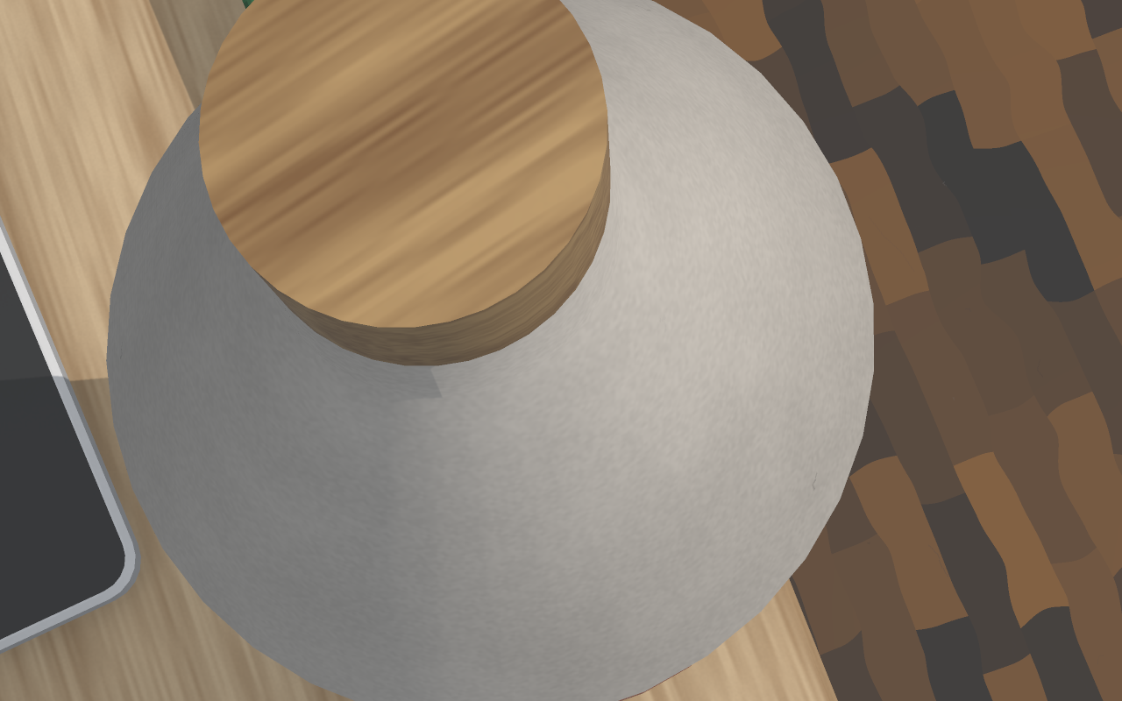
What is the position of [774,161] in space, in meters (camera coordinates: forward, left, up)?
(0.199, -0.023, 0.020)

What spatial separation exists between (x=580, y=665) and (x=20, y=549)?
0.273m

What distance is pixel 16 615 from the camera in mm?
435

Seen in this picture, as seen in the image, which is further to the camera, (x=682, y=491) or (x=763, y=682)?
(x=763, y=682)

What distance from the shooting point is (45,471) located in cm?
44.1

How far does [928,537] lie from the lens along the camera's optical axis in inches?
45.38

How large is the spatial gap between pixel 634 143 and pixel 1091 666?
103.9cm

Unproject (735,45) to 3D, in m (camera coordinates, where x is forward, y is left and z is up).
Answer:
(1.215, -0.114, 0.198)

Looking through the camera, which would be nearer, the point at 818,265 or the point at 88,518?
the point at 818,265

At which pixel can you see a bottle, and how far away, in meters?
[488, 345], 0.146 meters

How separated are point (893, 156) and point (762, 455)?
1.033 metres

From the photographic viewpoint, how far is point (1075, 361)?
116.9 cm

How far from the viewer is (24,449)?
442 millimetres

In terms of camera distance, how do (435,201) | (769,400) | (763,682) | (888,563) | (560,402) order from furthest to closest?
(888,563) > (763,682) > (769,400) > (560,402) > (435,201)

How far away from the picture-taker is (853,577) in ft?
3.774

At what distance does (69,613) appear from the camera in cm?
43.6

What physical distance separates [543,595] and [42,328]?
29.2 centimetres

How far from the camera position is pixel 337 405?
164mm
